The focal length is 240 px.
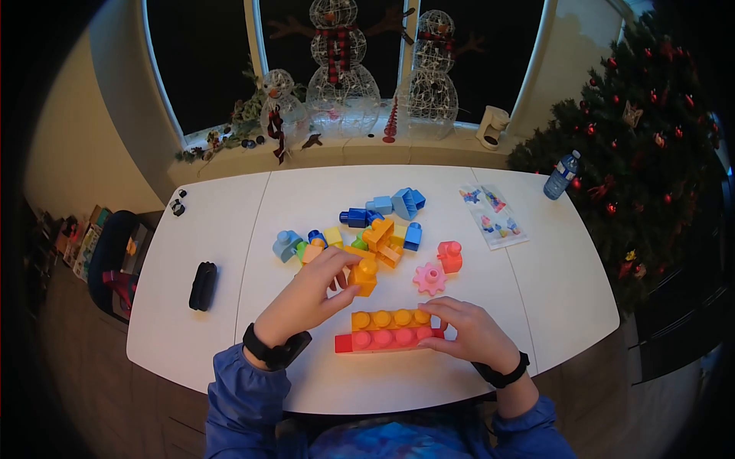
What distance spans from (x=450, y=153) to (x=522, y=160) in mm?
458

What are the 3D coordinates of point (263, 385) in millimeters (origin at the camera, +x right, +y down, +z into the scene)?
(-145, 190, 225)

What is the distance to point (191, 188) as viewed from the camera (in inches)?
21.99

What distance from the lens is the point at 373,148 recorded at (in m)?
1.297

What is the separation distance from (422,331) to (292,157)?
1.219 m

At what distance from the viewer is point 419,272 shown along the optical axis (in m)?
0.458

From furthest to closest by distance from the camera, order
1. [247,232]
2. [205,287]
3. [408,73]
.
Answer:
[408,73] → [247,232] → [205,287]

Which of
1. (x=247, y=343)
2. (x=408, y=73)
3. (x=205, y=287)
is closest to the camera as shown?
(x=247, y=343)

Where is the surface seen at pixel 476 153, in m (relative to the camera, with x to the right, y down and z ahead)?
(0.606, -0.502, 1.313)

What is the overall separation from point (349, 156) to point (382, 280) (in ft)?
3.320

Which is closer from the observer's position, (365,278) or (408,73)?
(365,278)

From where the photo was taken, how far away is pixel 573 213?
594mm

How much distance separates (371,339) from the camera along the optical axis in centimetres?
32.3

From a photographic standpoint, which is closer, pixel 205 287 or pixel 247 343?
pixel 247 343

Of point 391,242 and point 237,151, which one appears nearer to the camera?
point 391,242

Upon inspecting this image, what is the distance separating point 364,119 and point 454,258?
1066 mm

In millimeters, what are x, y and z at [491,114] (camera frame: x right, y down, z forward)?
(692, -737, 1195)

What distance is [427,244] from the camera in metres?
0.498

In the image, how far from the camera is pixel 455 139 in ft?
4.364

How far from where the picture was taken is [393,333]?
326mm

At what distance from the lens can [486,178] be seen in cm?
63.4

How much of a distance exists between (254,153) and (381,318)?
1.278m

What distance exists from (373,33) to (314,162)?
80.2cm
